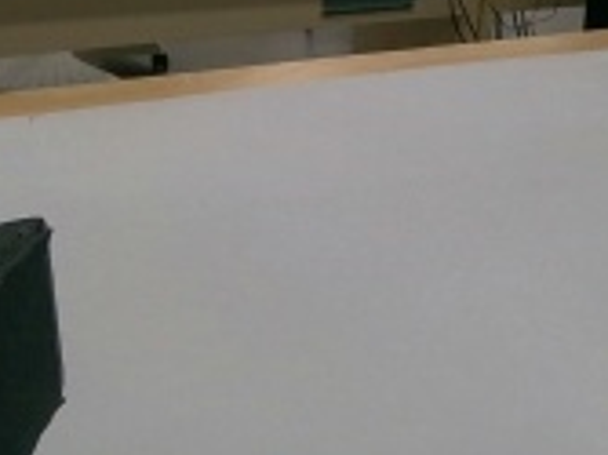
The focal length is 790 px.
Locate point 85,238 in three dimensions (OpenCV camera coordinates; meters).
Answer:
(-0.084, 0.004, 0.306)

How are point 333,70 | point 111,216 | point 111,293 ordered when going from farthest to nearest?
point 333,70, point 111,216, point 111,293

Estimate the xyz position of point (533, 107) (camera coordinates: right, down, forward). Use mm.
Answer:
(132, -69, 447)

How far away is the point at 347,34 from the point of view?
165.2 centimetres

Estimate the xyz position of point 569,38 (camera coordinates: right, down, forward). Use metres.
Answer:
(0.204, -0.145, 0.594)

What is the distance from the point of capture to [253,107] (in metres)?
0.431

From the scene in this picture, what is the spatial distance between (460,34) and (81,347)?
1602 mm

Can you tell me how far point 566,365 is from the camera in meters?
0.246

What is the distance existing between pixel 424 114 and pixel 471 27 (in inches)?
54.70

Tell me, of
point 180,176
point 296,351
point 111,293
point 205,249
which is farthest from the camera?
point 180,176

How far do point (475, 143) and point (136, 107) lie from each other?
18.2 cm

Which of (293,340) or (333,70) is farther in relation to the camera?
(333,70)

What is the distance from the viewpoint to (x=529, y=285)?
0.285 metres

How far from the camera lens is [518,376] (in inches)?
9.55

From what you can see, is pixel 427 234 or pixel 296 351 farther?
pixel 427 234

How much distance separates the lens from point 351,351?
0.824 feet

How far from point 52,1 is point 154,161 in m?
1.151

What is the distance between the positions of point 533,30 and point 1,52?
3.736ft

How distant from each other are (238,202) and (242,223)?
17mm

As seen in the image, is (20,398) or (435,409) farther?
(435,409)

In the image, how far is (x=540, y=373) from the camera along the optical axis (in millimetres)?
244

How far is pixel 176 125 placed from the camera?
407mm

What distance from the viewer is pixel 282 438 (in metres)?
0.217
